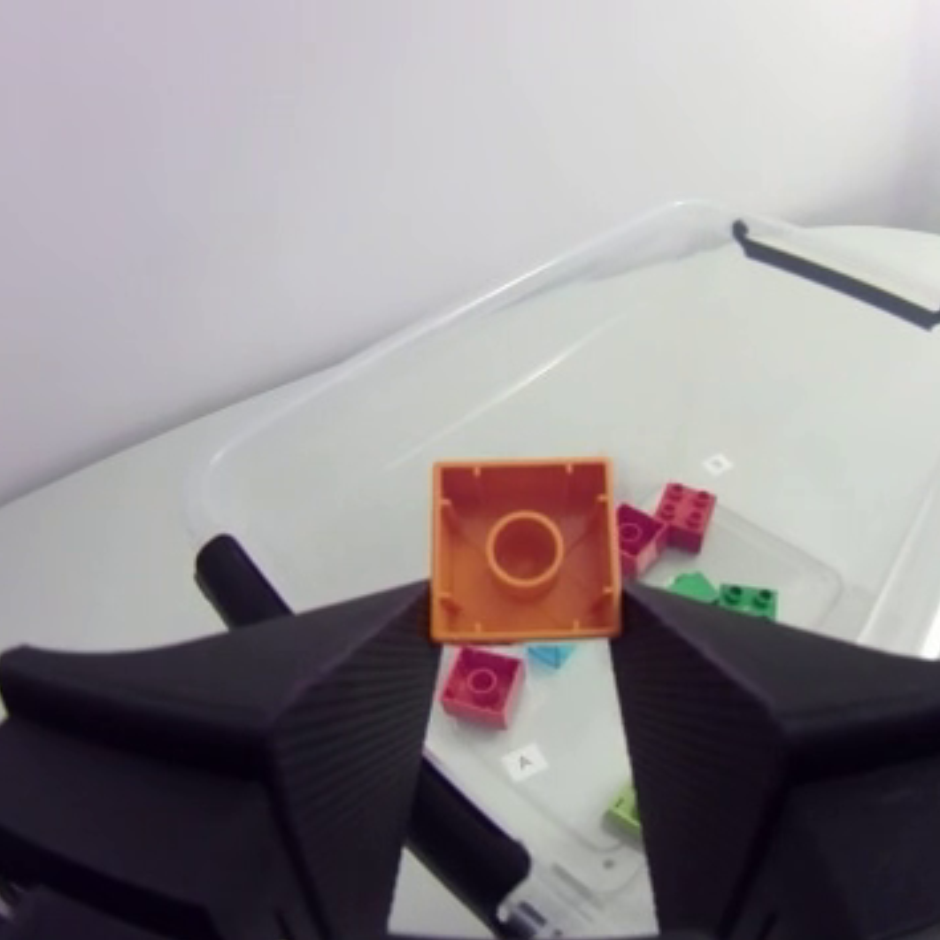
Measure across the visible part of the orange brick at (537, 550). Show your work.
Physical span ≈ 3.1 cm
Edges: (432, 553), (618, 548)
Span in the image = √((618 - 432)² + (553 - 548)²) = 186 px
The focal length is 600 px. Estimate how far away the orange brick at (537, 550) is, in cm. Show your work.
Distance = focal length · physical span / span in the image = 600 · 3.1 / 186 = 10.0 cm
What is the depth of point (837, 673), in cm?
5.2
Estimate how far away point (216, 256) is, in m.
0.41
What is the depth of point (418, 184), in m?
0.47
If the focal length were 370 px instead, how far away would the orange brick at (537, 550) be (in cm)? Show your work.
Distance = focal length · physical span / span in the image = 370 · 3.1 / 186 = 6.2 cm
